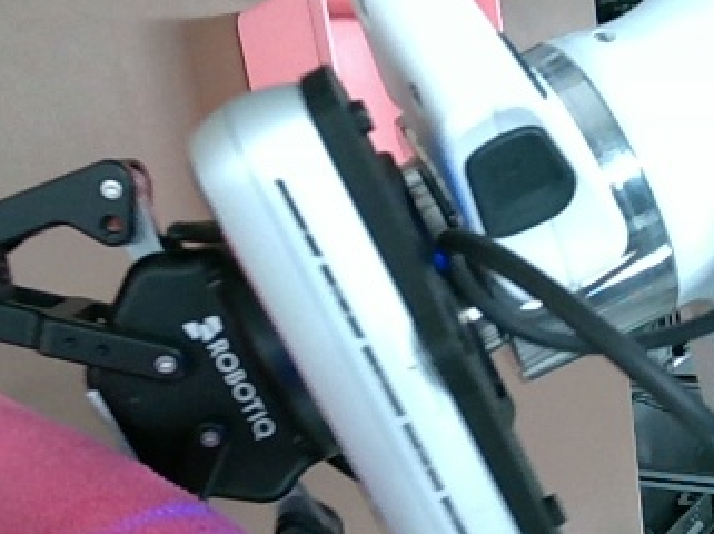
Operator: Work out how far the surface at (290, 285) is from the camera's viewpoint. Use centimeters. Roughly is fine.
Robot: ~19 centimeters
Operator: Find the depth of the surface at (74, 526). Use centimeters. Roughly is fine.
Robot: ~17 centimeters
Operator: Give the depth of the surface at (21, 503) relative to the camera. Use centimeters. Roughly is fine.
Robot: ~18 centimeters
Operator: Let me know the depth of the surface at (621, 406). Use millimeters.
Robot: ~1323 millimeters
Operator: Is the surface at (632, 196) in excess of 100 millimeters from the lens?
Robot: Yep
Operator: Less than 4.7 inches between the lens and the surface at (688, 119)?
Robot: Nope
